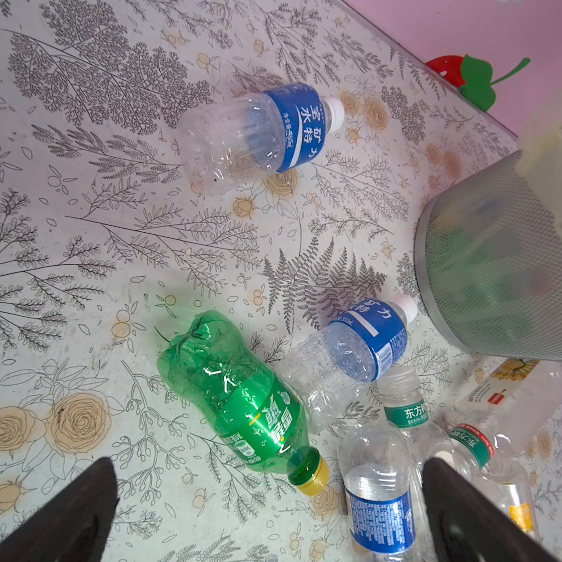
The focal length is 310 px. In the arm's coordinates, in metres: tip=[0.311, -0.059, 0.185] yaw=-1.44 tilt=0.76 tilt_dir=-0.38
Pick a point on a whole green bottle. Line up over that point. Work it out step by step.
Whole green bottle: at (208, 366)
Going straight down, the gripper lands at: (174, 403)
Gap right in the image ≈ 0.012 m
Gap up in the image ≈ 0.029 m
Image right, in the arm's axes = (cos(yaw), sin(yaw)) = (cos(-1.44), sin(-1.44)) = (0.130, -0.991)
Image up, in the arm's axes = (-sin(yaw), cos(yaw)) = (0.991, 0.130)
Move = gap right * image right + gap up * image up = 0.012 * (0.130, -0.991) + 0.029 * (0.991, 0.130) = (0.030, -0.008) m
New position = tip + move = (0.311, -0.059) + (0.030, -0.008) = (0.341, -0.067) m
Length of the move = sqrt(0.030^2 + (-0.008)^2) = 0.031 m
Lined up already (within 0.02 m)? 0.031 >= 0.02, so no
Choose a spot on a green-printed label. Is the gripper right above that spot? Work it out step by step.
Green-printed label: at (258, 441)
Going straight down, the gripper lands at: (174, 403)
Gap right in the image ≈ 0.049 m
Gap up in the image ≈ -0.021 m
Image right, in the arm's axes = (cos(yaw), sin(yaw)) = (cos(-1.44), sin(-1.44)) = (0.130, -0.991)
Image up, in the arm's axes = (-sin(yaw), cos(yaw)) = (0.991, 0.130)
Move = gap right * image right + gap up * image up = 0.049 * (0.130, -0.991) + (-0.021) * (0.991, 0.130) = (-0.014, -0.051) m
New position = tip + move = (0.311, -0.059) + (-0.014, -0.051) = (0.297, -0.110) m
Length of the move = sqrt((-0.014)^2 + (-0.051)^2) = 0.053 m
Lined up (within 0.02 m)? 0.053 >= 0.02, so no
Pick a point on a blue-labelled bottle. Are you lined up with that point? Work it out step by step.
Blue-labelled bottle: at (255, 135)
Going straight down, the gripper lands at: (174, 403)
Gap right in the image ≈ 0.039 m
Gap up in the image ≈ 0.192 m
Image right, in the arm's axes = (cos(yaw), sin(yaw)) = (cos(-1.44), sin(-1.44)) = (0.130, -0.991)
Image up, in the arm's axes = (-sin(yaw), cos(yaw)) = (0.991, 0.130)
Move = gap right * image right + gap up * image up = 0.039 * (0.130, -0.991) + 0.192 * (0.991, 0.130) = (0.195, -0.014) m
New position = tip + move = (0.311, -0.059) + (0.195, -0.014) = (0.506, -0.073) m
Length of the move = sqrt(0.195^2 + (-0.014)^2) = 0.196 m
Lined up (within 0.02 m)? 0.196 >= 0.02, so no
